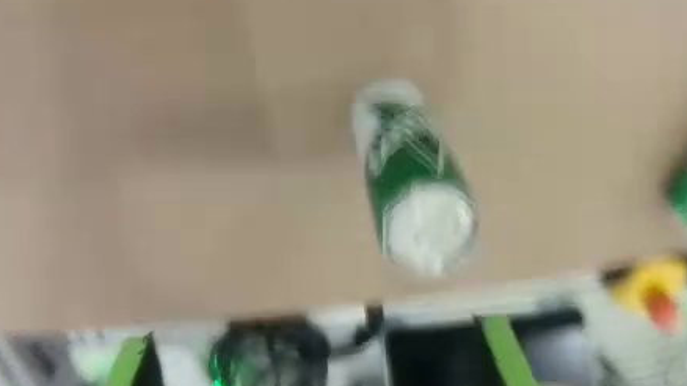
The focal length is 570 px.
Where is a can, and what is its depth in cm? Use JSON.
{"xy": [418, 190], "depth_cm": 25.6}
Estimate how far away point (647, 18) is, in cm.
33.1
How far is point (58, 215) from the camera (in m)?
0.429
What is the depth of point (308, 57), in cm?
36.0
